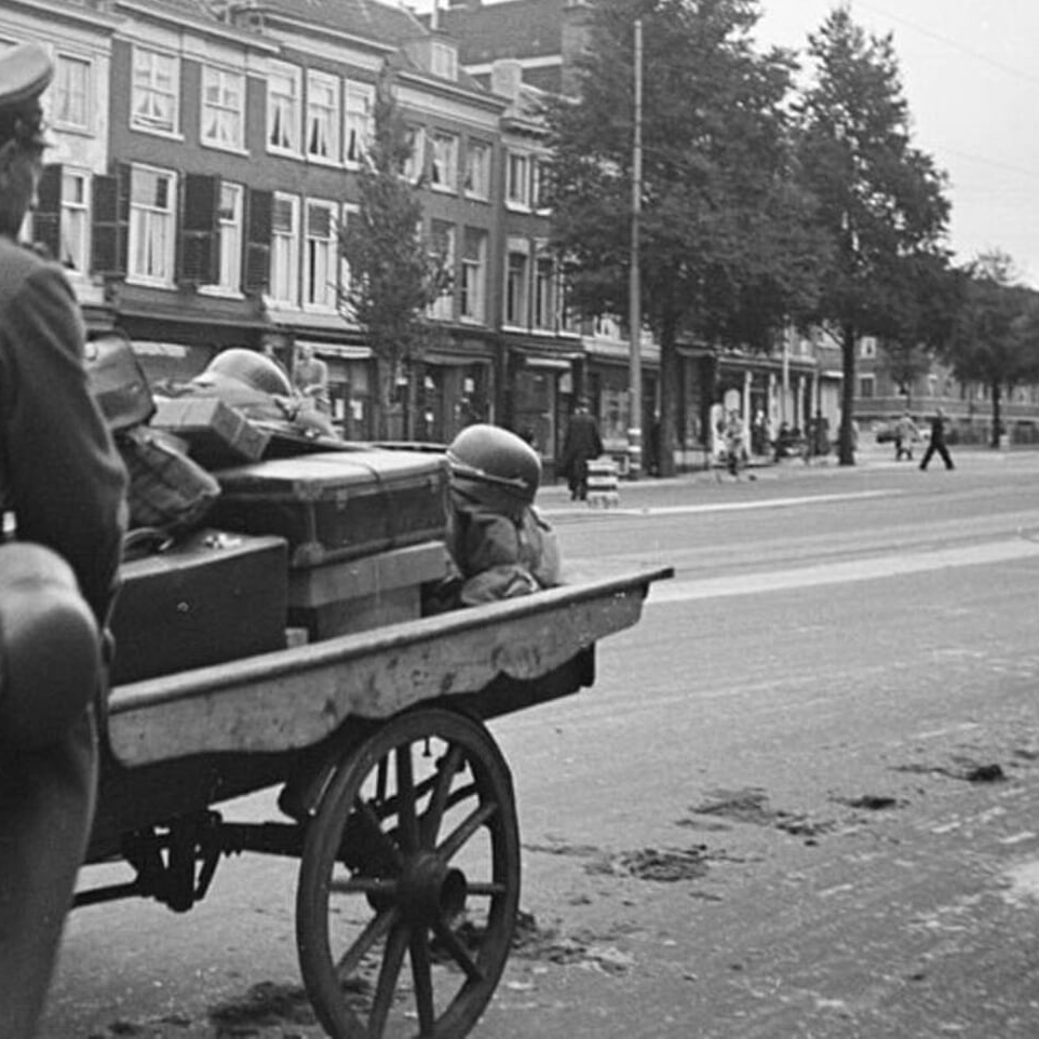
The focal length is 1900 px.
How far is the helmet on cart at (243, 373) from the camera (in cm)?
503.9
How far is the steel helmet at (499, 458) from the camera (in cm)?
509.4
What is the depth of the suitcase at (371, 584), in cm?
438.3
